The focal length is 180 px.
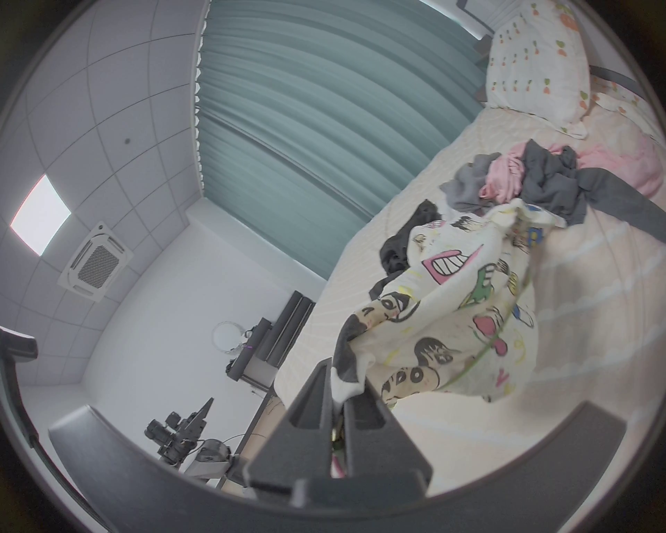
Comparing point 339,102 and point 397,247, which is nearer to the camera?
point 397,247

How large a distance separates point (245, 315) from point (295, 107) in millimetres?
2841

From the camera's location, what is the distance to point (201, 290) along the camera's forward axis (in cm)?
252.9

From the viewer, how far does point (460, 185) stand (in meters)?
0.33

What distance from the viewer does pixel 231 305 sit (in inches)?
104.88

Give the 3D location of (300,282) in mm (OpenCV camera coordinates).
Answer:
(-534, 262, 2945)

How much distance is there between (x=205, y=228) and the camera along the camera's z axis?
103.21 inches

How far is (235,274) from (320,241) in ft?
5.38

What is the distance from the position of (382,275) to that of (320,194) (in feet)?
4.61

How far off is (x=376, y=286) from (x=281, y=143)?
1.67 metres

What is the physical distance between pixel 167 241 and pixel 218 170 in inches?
63.77

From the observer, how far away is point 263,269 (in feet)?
9.16

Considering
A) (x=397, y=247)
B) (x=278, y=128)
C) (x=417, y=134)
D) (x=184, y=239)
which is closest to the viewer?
(x=397, y=247)

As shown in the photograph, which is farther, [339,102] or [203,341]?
[203,341]

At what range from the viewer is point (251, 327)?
2.67 metres

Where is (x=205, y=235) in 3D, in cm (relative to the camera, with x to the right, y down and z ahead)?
(-230.2, -55.5, 280.3)

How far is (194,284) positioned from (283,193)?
6.933 feet

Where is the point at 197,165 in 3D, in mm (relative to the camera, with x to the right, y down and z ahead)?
(-2072, -1556, 2124)

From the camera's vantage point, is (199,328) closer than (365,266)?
No

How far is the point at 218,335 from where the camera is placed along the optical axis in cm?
240.4

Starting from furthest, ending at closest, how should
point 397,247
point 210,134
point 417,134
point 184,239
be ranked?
point 184,239
point 210,134
point 417,134
point 397,247

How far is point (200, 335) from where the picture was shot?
2.28 meters

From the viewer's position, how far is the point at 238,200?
2.44 meters
